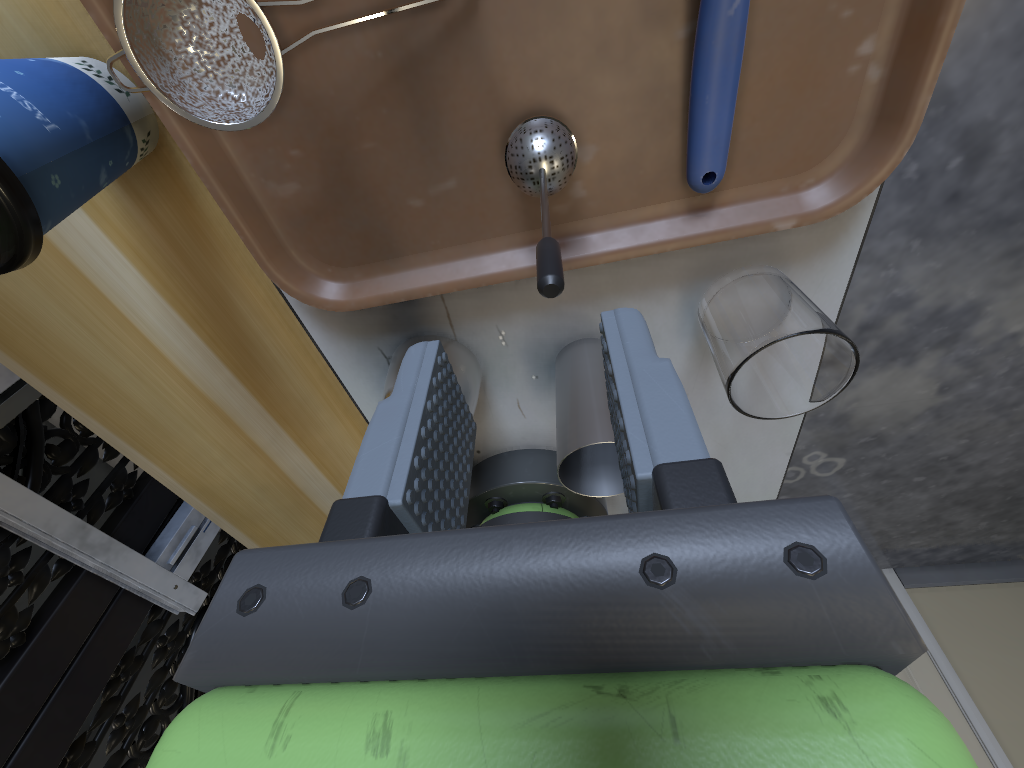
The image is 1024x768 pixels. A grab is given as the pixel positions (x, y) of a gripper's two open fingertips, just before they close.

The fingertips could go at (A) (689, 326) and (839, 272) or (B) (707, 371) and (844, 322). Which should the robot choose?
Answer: B

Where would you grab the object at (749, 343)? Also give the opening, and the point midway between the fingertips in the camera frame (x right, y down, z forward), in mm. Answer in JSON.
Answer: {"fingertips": [[712, 380], [843, 316]], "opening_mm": 90, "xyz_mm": [185, -24, 314]}

